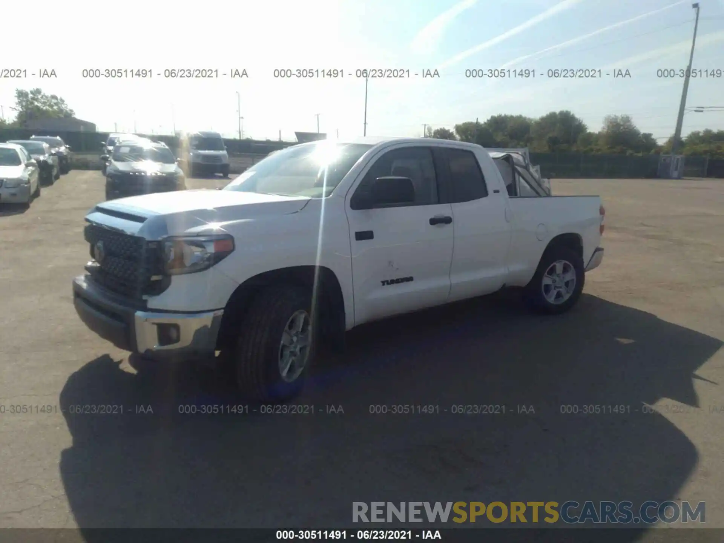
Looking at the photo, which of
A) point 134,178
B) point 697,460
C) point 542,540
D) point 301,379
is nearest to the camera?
point 542,540

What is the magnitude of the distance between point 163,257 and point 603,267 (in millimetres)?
8021

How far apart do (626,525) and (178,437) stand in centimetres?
268

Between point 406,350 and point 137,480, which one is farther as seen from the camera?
point 406,350

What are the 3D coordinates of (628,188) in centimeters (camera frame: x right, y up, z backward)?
(1401, 436, -3256)

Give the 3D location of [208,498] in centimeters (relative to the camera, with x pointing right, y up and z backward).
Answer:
(-82, -122, -331)

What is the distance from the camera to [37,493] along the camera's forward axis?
3312 mm

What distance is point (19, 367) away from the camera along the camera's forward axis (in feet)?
16.3

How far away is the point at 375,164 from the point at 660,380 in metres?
2.99

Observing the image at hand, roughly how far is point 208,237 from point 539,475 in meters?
2.48

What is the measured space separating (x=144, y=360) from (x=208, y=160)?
25.0 metres

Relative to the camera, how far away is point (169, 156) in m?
18.9

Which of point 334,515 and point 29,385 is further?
point 29,385

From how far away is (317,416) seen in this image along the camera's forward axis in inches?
171

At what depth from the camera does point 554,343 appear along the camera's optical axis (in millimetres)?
6039

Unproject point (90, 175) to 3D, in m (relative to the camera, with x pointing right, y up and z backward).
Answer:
(-11.71, 4.12, -26.64)

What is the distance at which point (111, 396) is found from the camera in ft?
14.8

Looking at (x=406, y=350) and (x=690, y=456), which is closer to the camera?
(x=690, y=456)

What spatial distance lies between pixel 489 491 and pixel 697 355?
3462 mm

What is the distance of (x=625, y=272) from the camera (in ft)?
31.6

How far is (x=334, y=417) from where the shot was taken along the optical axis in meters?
4.33

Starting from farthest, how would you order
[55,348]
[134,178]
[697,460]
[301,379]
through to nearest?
[134,178]
[55,348]
[301,379]
[697,460]

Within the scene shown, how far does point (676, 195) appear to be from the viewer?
92.7 ft
